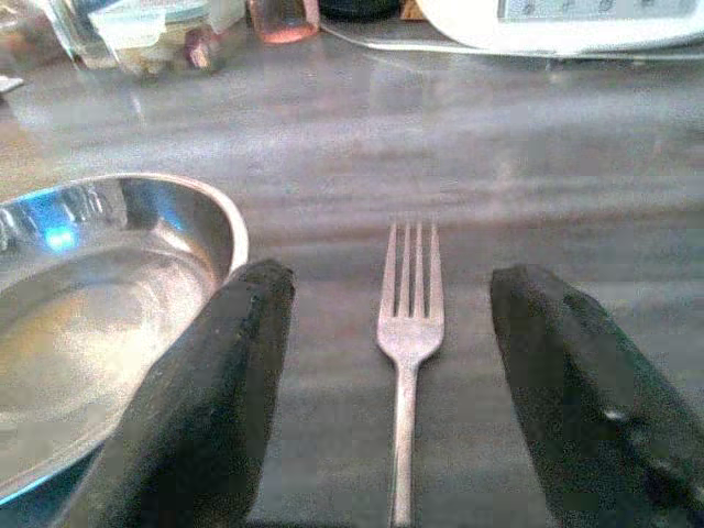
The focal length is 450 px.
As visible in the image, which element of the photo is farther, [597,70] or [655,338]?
[597,70]

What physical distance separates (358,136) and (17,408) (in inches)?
8.49

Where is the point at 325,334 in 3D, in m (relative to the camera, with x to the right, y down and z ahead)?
(-0.009, 0.028, 0.157)

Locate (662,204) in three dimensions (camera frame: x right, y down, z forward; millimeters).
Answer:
(138, -23, 196)

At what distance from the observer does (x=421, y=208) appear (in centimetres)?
21.1

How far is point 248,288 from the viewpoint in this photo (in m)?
0.081

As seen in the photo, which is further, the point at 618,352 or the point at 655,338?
the point at 655,338

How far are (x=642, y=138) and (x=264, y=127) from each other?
0.231 meters

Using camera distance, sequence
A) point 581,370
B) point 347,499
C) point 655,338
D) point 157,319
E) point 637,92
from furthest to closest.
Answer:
point 637,92 → point 157,319 → point 655,338 → point 347,499 → point 581,370

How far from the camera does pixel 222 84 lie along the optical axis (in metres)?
0.390

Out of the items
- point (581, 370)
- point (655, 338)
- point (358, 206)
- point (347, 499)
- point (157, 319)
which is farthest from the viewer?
point (358, 206)

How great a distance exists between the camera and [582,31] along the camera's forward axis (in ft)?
1.024

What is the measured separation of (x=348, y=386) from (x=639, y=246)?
130 millimetres

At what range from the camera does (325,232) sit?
0.204m

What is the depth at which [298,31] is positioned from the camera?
48.0 cm

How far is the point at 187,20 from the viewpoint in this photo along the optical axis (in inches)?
14.91

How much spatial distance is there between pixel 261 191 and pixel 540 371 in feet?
0.619

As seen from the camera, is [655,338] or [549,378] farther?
[655,338]

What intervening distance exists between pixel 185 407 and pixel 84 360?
0.126m

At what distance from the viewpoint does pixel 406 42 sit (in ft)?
1.382

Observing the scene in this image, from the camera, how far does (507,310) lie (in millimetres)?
96

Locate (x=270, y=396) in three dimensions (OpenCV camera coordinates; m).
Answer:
(-0.015, 0.026, 0.081)

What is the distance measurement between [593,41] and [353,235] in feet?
0.812
